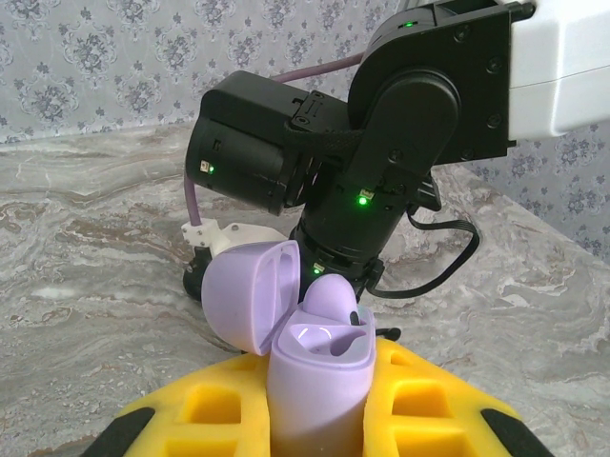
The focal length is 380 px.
Judge whether the spot at column 349, row 208 lies more than 10 centimetres away from the camera. (yes/no)
yes
Please compute the straight-line distance between the spot at column 249, row 256 and the lilac charging case at column 319, row 381. No need to be exact.
3 centimetres
In three-dimensional space, how far apart are the spot at column 339, row 293 and the spot at column 509, row 30? No need to be exact.
12 centimetres
What's the camera's distance to the spot at column 517, row 340? No need to be exact.
41 centimetres
I'd like to know which is nearer the camera: the spot at column 339, row 293 or the spot at column 509, row 30.
the spot at column 339, row 293
how far away is the lilac charging case at column 319, row 381 from the camera in this shot
No need to be exact.
6 centimetres
